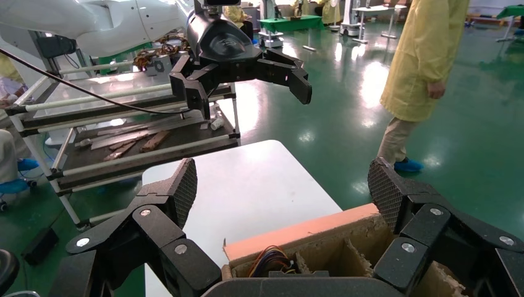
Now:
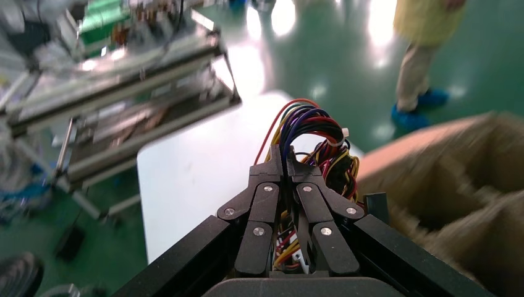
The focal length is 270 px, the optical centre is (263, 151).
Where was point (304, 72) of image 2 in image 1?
[298, 120]
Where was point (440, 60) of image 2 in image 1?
[418, 134]
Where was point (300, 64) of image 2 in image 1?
[295, 113]
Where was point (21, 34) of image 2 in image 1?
[50, 41]
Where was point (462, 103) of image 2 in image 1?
[434, 176]
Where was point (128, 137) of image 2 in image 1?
[126, 152]
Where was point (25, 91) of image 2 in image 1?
[40, 92]
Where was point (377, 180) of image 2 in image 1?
[349, 227]
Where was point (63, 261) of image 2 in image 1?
[29, 264]
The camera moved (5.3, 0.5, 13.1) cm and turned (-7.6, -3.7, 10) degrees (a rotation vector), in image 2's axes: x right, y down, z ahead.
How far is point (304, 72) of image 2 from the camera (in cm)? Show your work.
Same point in image 1: (298, 120)
Lens distortion: small
Without the rotation = (298, 120) rotated by (7.6, 3.7, -10) degrees = (308, 75)
Shift in x = 308 - 304 = 4 px, too small to triangulate
Estimated depth ≈ 257.0 cm
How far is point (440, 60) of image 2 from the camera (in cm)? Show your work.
Same point in image 1: (418, 134)
Lens distortion: small
Without the rotation = (418, 134) rotated by (7.6, 3.7, -10) degrees = (437, 66)
Shift in y = 66 - 60 = 6 px, too small to triangulate
Estimated depth ≈ 217.9 cm
